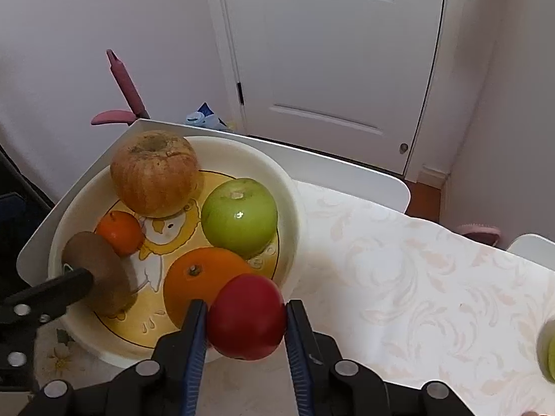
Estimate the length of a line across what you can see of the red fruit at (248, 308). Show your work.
True size ≈ 3.3 cm
Endpoints: (240, 359), (254, 274)
Apparent size = sqrt((254 - 240)^2 + (359 - 274)^2) = 86 px
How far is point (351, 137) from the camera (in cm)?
117.7
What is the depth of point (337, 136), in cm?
120.8
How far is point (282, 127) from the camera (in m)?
1.311
